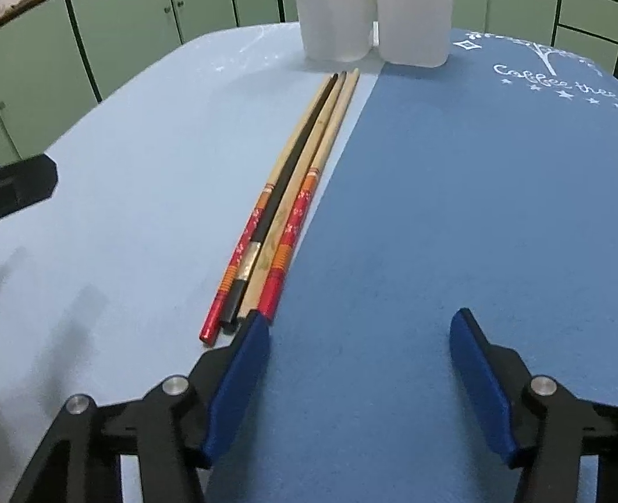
From the darker blue mat at column 505, row 197, how far is point column 477, row 438, in centimeters? No need to be exact.
12 centimetres
how about the darker blue mat at column 505, row 197, is it farther than 10 centimetres from the camera
Write 1 for yes and 0 for no.
1
Estimate how far from the lens the white two-cup utensil holder at column 374, row 2 is. (in centimeters) No need to be exact.
26 centimetres
Say how far point column 377, row 311 is from the white two-cup utensil holder at column 374, row 2. (in centimeters) No need to be exact.
28 centimetres
